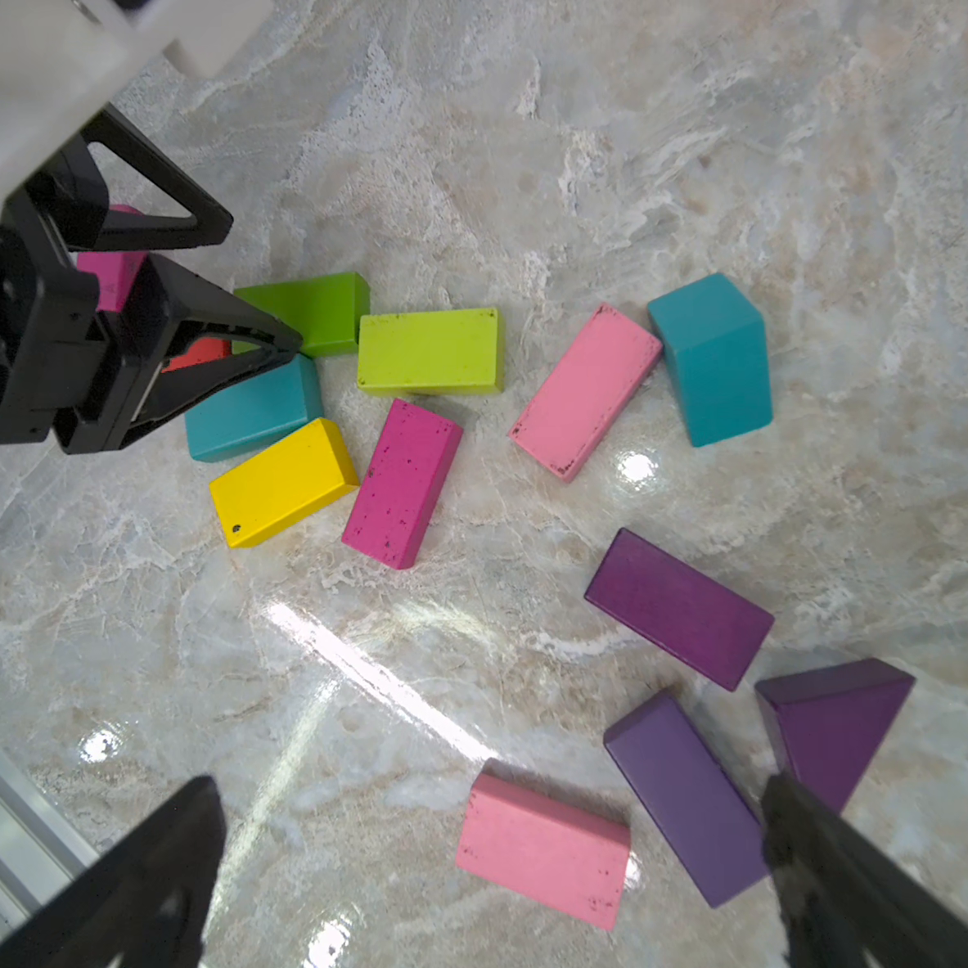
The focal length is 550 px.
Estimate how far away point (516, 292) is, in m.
0.233
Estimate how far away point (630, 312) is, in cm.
22.2
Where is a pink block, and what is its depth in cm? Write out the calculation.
Pixel: (545, 848)
Opposite edges: (465, 821), (624, 881)
Apparent size = √((624 − 465)² + (881 − 821)²) = 170 px
Physical size ≈ 5.9 cm
Depth = focal length × physical size ÷ apparent size = 550 × 5.9 ÷ 170 = 19.1 cm
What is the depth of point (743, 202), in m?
0.216
